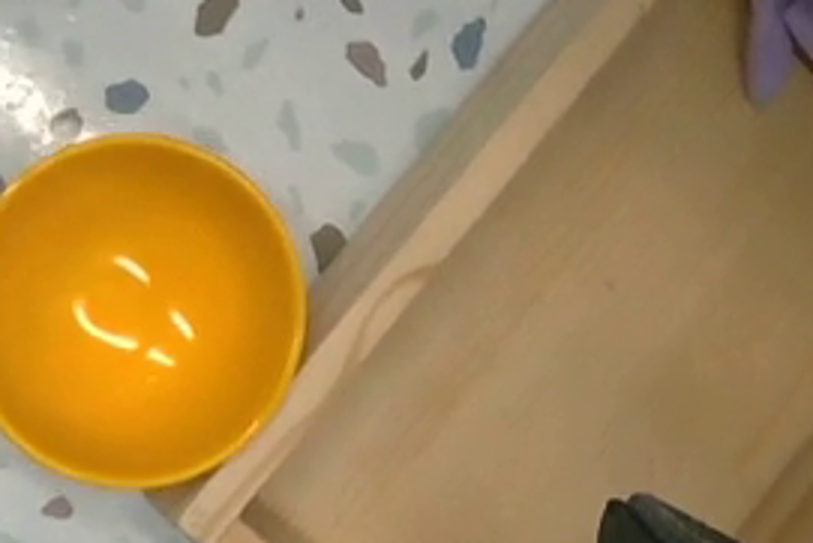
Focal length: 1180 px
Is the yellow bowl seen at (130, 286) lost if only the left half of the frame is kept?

no

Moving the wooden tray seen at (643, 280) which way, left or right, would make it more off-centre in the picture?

right

